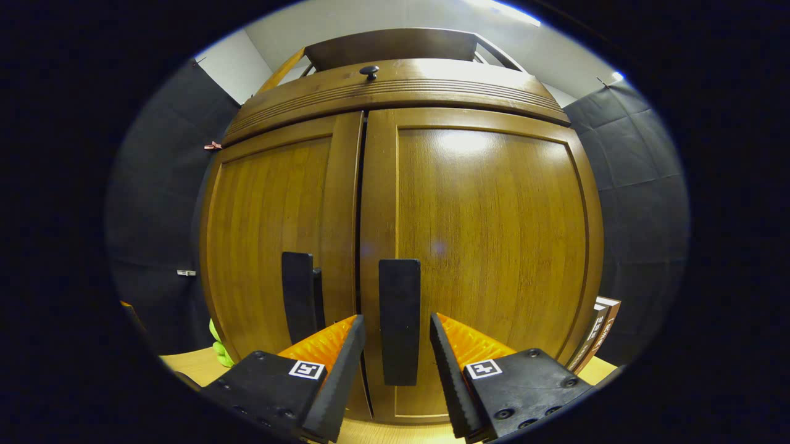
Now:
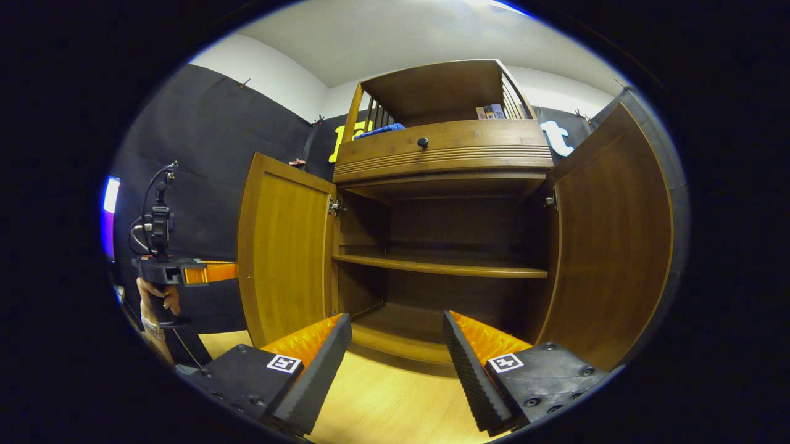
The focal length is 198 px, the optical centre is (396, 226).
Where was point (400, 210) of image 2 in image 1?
hidden
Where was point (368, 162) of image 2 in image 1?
[277, 108]
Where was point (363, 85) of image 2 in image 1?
[306, 49]
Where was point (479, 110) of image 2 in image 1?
hidden
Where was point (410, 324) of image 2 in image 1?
hidden
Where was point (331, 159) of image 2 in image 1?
hidden
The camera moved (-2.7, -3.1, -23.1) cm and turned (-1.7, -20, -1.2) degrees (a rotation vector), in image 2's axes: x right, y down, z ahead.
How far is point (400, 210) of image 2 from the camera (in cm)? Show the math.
Same point in image 1: hidden, so can't triangulate
Depth ≈ 82.3 cm
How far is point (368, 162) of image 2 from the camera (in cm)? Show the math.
Same point in image 1: (277, 108)
Lens distortion: too large to triangulate
Depth ≈ 49.3 cm
